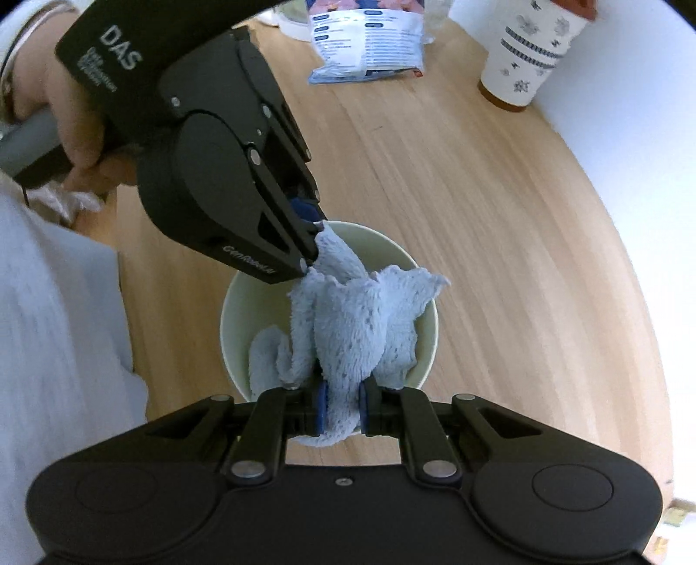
Where in the image can you see any cloth?
x=352, y=321

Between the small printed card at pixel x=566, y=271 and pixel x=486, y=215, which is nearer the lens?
not found

